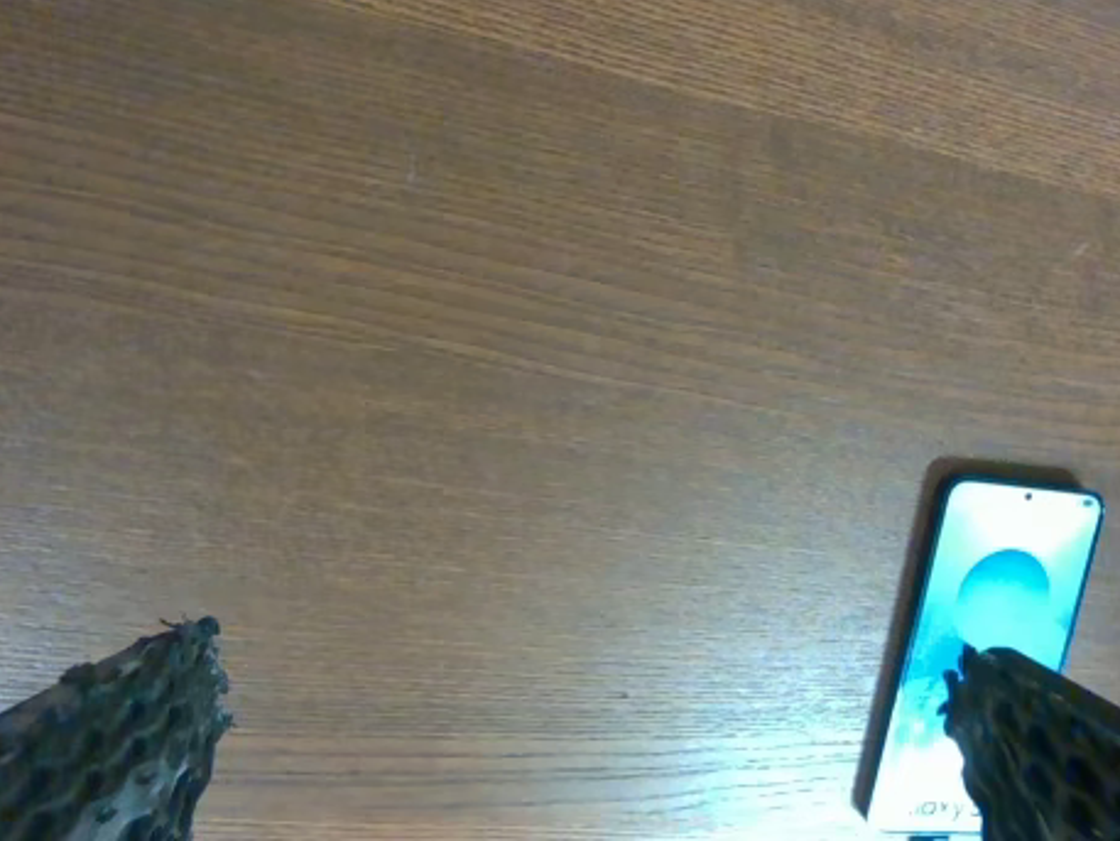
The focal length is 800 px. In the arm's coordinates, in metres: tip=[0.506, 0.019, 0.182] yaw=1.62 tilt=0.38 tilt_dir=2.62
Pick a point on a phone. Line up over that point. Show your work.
Phone: at (1010, 545)
Spot straight below the gripper: (485, 423)
Error right in the picture ≈ 0.211 m
Error up in the picture ≈ -0.055 m
Picture right, in the arm's axes = (cos(yaw), sin(yaw)) = (cos(1.62), sin(1.62)) = (-0.049, 0.999)
Picture up, in the arm's axes = (-sin(yaw), cos(yaw)) = (-0.999, -0.049)
Move = error right × picture right + error up × picture up = 0.211 × (-0.049, 0.999) + (-0.055) × (-0.999, -0.049) = (0.045, 0.213) m
Target = tip + move = (0.506, 0.019) + (0.045, 0.213) = (0.551, 0.232) m
Distance to move = √(0.045² + 0.213²) = 0.218 m
Lined up to begin with (within 0.02 m)? 0.218 ≥ 0.02, so no
